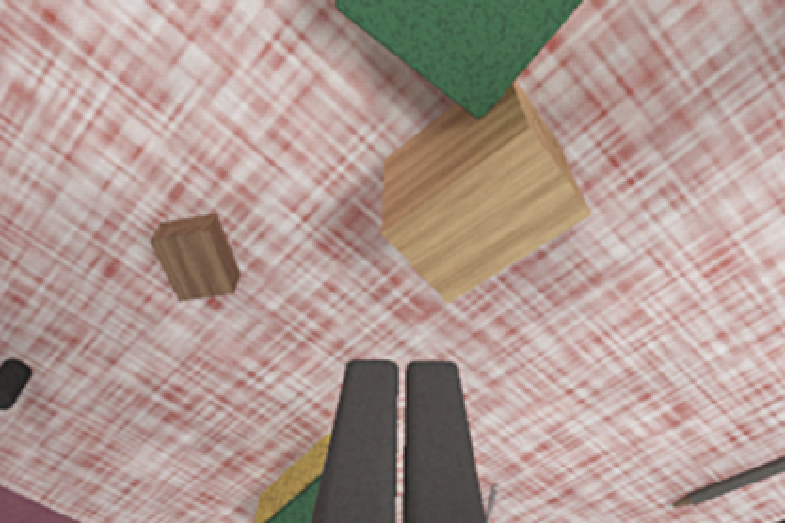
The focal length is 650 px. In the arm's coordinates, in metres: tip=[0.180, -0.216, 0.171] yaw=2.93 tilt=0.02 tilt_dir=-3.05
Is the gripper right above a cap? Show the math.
Cap: at (6, 384)
Going straight down, the gripper lands at: (400, 36)
Gap right in the image ≈ -0.235 m
Gap up in the image ≈ -0.203 m
Image right, in the arm's axes = (cos(yaw), sin(yaw)) = (cos(2.93), sin(2.93)) = (-0.978, 0.210)
Image up, in the arm's axes = (-sin(yaw), cos(yaw)) = (-0.210, -0.978)
Move = gap right × image right + gap up × image up = -0.235 × (-0.978, 0.210) + (-0.203) × (-0.210, -0.978) = (0.272, 0.149) m
Target = tip + move = (0.180, -0.216) + (0.272, 0.149) = (0.452, -0.067) m
Length of the move = √(0.272² + 0.149²) = 0.310 m
Lined up (within 0.02 m)? 0.310 ≥ 0.02, so no
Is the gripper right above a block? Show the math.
Block: at (479, 194)
Going straight down, the gripper lands at: (400, 36)
Gap right in the image ≈ 0.031 m
Gap up in the image ≈ -0.049 m
Image right, in the arm's axes = (cos(yaw), sin(yaw)) = (cos(2.93), sin(2.93)) = (-0.978, 0.210)
Image up, in the arm's axes = (-sin(yaw), cos(yaw)) = (-0.210, -0.978)
Move = gap right × image right + gap up × image up = 0.031 × (-0.978, 0.210) + (-0.049) × (-0.210, -0.978) = (-0.020, 0.054) m
Target = tip + move = (0.180, -0.216) + (-0.020, 0.054) = (0.160, -0.162) m
Length of the move = √((-0.020)² + 0.054²) = 0.058 m
Lined up (within 0.02 m)? 0.058 ≥ 0.02, so no
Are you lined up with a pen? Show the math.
Pen: at (778, 465)
Going straight down, the gripper lands at: (400, 36)
Gap right in the image ≈ 0.263 m
Gap up in the image ≈ -0.282 m
Image right, in the arm's axes = (cos(yaw), sin(yaw)) = (cos(2.93), sin(2.93)) = (-0.978, 0.210)
Image up, in the arm's axes = (-sin(yaw), cos(yaw)) = (-0.210, -0.978)
Move = gap right × image right + gap up × image up = 0.263 × (-0.978, 0.210) + (-0.282) × (-0.210, -0.978) = (-0.198, 0.331) m
Target = tip + move = (0.180, -0.216) + (-0.198, 0.331) = (-0.018, 0.115) m
Length of the move = √((-0.198)² + 0.331²) = 0.386 m
Lined up (within 0.02 m)? 0.386 ≥ 0.02, so no
